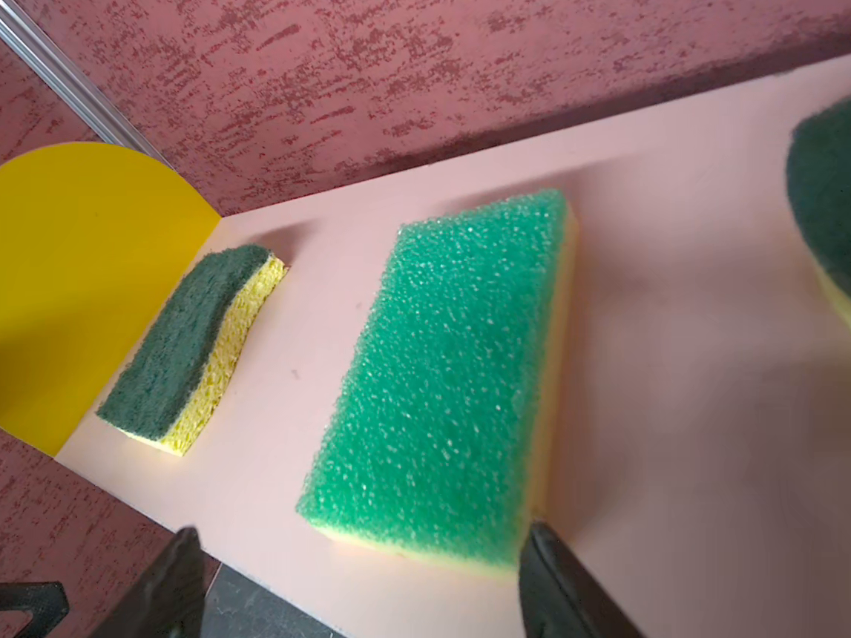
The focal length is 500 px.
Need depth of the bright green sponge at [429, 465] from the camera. About 13.5 cm
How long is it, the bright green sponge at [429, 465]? About 11.5 cm
